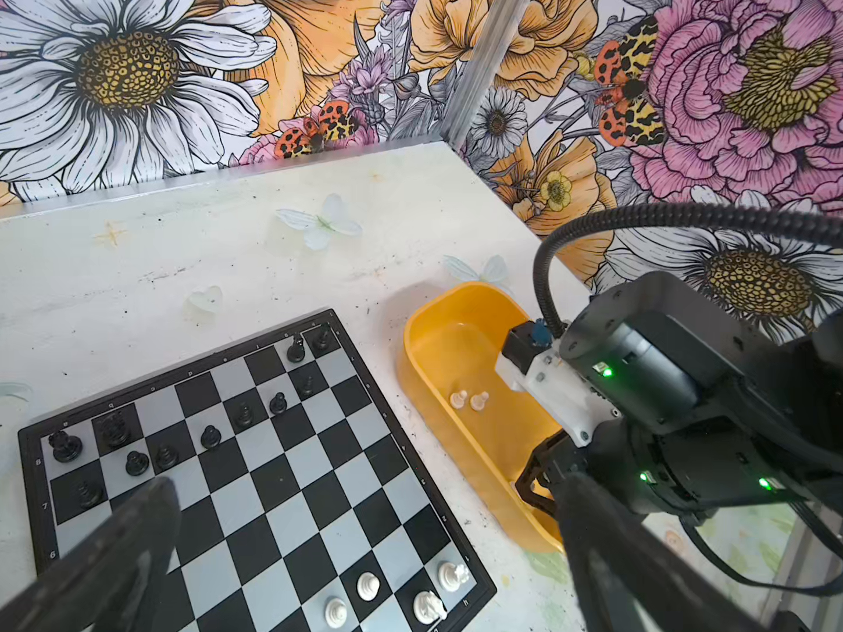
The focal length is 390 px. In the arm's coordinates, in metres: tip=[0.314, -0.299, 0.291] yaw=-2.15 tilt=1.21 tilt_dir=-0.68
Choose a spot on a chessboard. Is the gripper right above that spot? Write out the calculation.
Chessboard: pixel (313, 504)
Spot straight below the gripper: (277, 607)
Error right in the picture ≈ 0.020 m
Error up in the picture ≈ 0.063 m
Picture right, in the arm's axes = (cos(yaw), sin(yaw)) = (cos(-2.15), sin(-2.15)) = (-0.547, -0.837)
Picture up, in the arm's axes = (-sin(yaw), cos(yaw)) = (0.837, -0.547)
Move = error right × picture right + error up × picture up = 0.020 × (-0.547, -0.837) + 0.063 × (0.837, -0.547) = (0.042, -0.051) m
New position = tip + move = (0.314, -0.299) + (0.042, -0.051) = (0.356, -0.350) m
Length of the move = √(0.042² + (-0.051)²) = 0.066 m
Lined up (within 0.02 m)? 0.066 ≥ 0.02, so no
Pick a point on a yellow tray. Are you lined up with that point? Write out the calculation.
Yellow tray: pixel (457, 329)
Spot straight below the gripper: (277, 607)
Error right in the picture ≈ 0.186 m
Error up in the picture ≈ 0.259 m
Picture right, in the arm's axes = (cos(yaw), sin(yaw)) = (cos(-2.15), sin(-2.15)) = (-0.547, -0.837)
Picture up, in the arm's axes = (-sin(yaw), cos(yaw)) = (0.837, -0.547)
Move = error right × picture right + error up × picture up = 0.186 × (-0.547, -0.837) + 0.259 × (0.837, -0.547) = (0.115, -0.297) m
New position = tip + move = (0.314, -0.299) + (0.115, -0.297) = (0.429, -0.596) m
Length of the move = √(0.115² + (-0.297)²) = 0.318 m
Lined up (within 0.02 m)? 0.318 ≥ 0.02, so no
